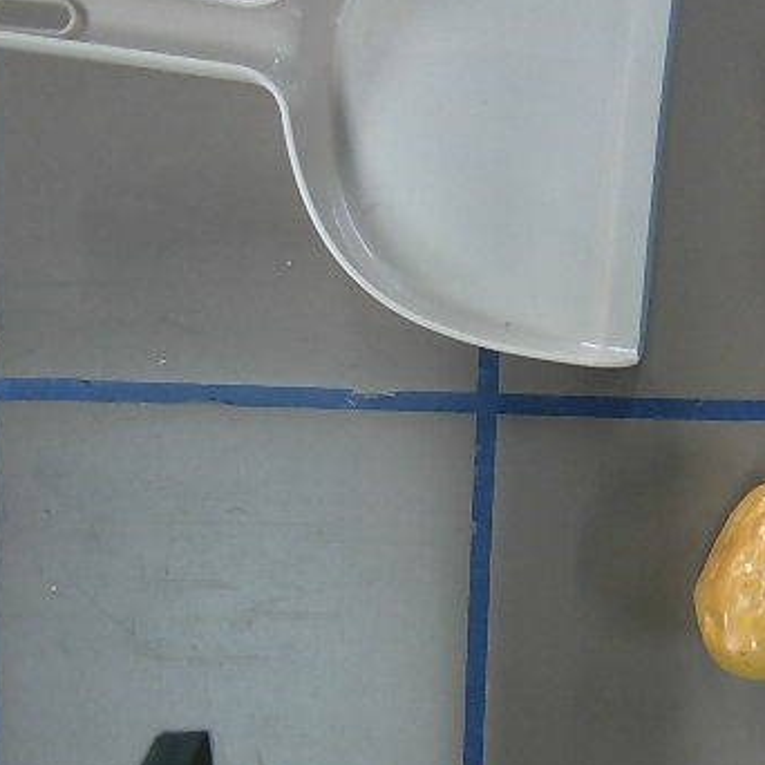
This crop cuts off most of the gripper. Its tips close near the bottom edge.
(1) How much must you move, and which ways, to put your fingers on the dustpan handle, in cm?
Solution: 16.0 cm to the left, then 17.4 cm up, then 28.5 cm forward.
